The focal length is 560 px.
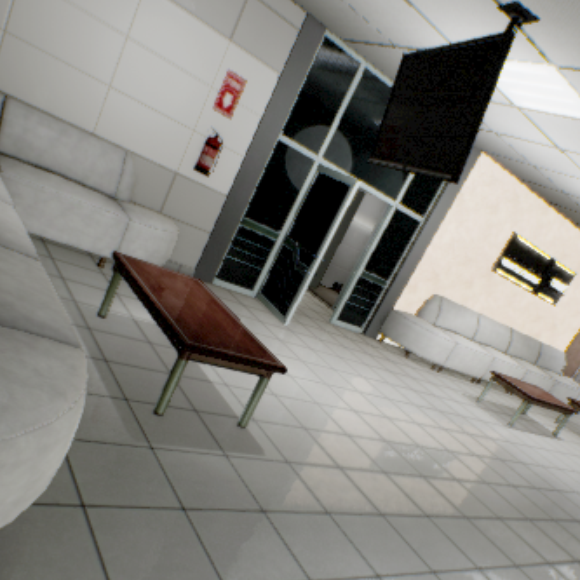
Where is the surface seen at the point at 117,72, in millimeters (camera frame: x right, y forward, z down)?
(-1760, 6046, -2145)

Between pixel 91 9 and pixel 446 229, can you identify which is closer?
pixel 91 9

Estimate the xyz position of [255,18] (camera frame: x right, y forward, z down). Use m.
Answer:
(-0.39, 6.56, -2.86)

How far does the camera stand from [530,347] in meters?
11.5

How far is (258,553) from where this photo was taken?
252cm

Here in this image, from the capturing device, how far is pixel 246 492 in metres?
2.99

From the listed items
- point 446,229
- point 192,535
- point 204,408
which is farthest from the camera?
point 446,229

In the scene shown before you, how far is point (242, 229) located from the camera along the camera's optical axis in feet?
24.6

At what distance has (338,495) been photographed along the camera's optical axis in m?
3.46

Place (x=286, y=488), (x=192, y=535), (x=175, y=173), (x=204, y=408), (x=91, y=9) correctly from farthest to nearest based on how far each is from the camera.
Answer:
(x=175, y=173)
(x=91, y=9)
(x=204, y=408)
(x=286, y=488)
(x=192, y=535)

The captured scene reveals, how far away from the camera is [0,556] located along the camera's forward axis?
6.03 ft

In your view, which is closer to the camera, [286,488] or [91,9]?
[286,488]

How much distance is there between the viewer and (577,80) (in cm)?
480

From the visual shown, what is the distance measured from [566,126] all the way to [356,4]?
7.83 feet

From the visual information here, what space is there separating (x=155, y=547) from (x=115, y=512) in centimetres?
25

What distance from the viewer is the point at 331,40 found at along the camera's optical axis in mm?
7135

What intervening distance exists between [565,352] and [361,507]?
11013 millimetres

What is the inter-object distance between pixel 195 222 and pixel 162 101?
139 centimetres

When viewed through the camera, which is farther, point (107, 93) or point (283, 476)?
point (107, 93)

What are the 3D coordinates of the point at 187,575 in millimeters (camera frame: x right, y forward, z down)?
(-430, 2160, 1193)

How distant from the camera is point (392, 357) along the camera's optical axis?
865cm

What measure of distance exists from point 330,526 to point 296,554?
1.47 feet

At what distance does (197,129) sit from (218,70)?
651 mm
